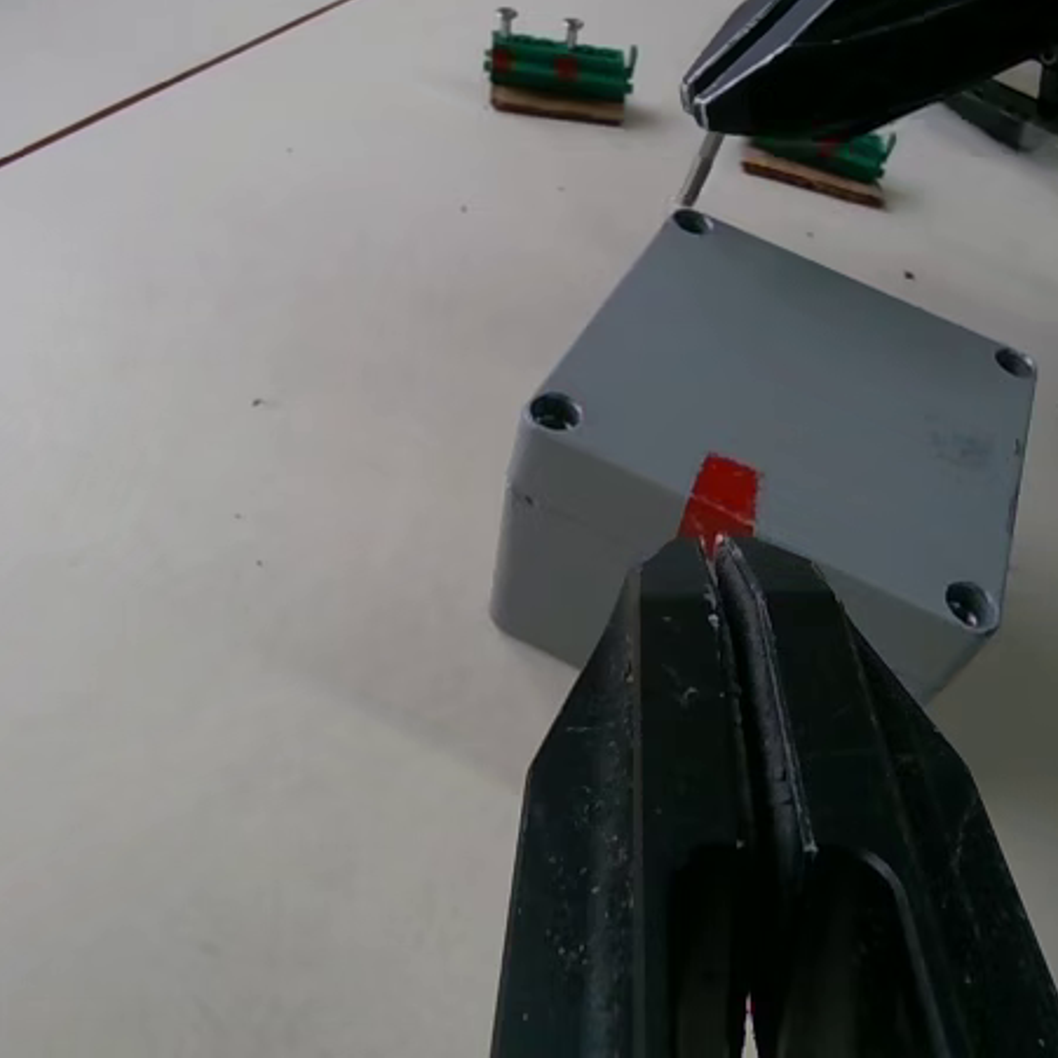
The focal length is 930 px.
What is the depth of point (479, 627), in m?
0.176
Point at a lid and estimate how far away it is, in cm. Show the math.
Pixel: (824, 414)
Edges: (596, 315), (1017, 501)
Apparent size = √((1017 - 596)² + (501 - 315)²) = 460 px
Real size ≈ 7.6 cm
Distance = focal length × real size / apparent size = 930 × 7.6 / 460 = 15.4 cm
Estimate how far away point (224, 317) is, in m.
0.210
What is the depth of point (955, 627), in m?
0.133
